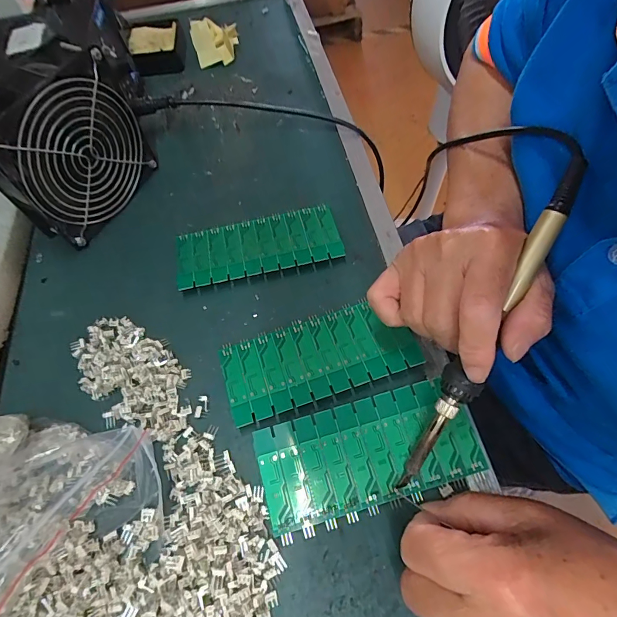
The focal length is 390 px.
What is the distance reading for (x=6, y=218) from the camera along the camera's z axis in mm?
331

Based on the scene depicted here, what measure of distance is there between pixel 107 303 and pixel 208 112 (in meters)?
0.238

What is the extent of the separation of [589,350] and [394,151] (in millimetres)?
1426

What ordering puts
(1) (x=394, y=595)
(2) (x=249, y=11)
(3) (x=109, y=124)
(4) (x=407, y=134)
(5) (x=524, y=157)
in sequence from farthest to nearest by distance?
1. (4) (x=407, y=134)
2. (2) (x=249, y=11)
3. (3) (x=109, y=124)
4. (5) (x=524, y=157)
5. (1) (x=394, y=595)

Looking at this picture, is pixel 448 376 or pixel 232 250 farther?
pixel 232 250

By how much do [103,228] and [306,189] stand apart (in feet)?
0.623

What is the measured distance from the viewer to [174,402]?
0.921ft

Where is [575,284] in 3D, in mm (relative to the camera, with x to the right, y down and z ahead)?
(161, -15, 237)

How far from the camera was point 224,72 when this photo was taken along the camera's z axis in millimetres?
466

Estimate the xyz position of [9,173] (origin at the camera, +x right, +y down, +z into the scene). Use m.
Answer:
(-0.209, -0.094, 0.275)

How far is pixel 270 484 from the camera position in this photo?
0.813 feet

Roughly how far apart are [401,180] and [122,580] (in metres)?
1.481

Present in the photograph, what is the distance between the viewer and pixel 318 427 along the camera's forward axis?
260 millimetres

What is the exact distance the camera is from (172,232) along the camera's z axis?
356 millimetres

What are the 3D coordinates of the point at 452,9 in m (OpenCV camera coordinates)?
(0.193, -0.401, 0.527)

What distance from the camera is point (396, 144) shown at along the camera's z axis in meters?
1.511

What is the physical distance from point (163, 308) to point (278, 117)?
24.0 centimetres

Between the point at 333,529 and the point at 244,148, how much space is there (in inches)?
13.85

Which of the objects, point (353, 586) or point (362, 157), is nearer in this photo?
point (353, 586)

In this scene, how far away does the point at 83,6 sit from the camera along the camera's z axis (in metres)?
0.395

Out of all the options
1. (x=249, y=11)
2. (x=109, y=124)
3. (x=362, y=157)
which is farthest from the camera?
(x=249, y=11)

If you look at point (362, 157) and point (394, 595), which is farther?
point (362, 157)

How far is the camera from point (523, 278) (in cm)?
21.7
